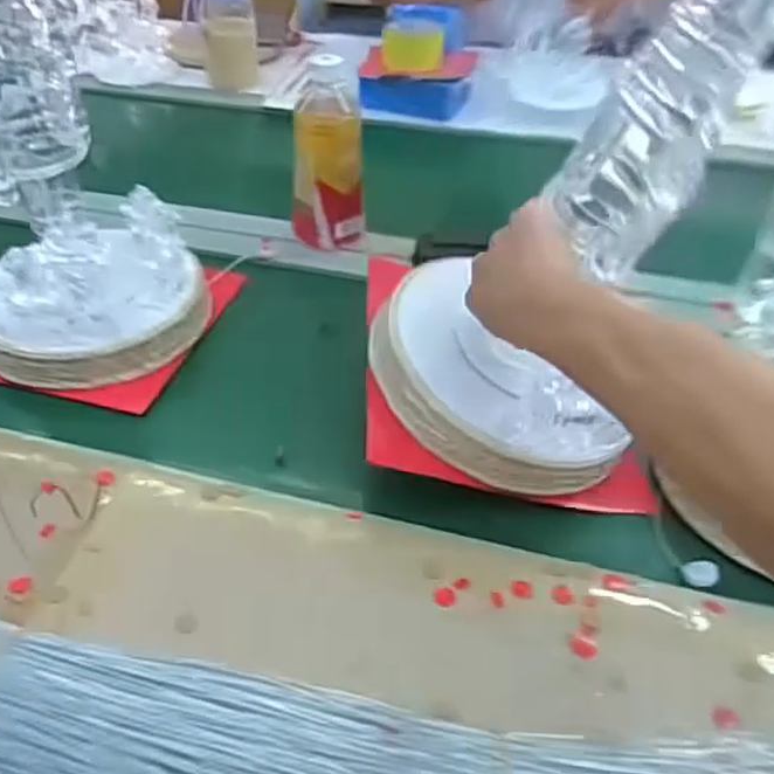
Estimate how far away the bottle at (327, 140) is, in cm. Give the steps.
Edge pixels: (328, 54), (327, 250)
Real span ~ 19.5 cm
Span in the image = sqrt((328 - 327)**2 + (250 - 54)**2) = 196 px
Focal length ~ 790 px
Distance from the camera = focal length * real span / span in the image = 790 * 19.5 / 196 = 78.6 cm
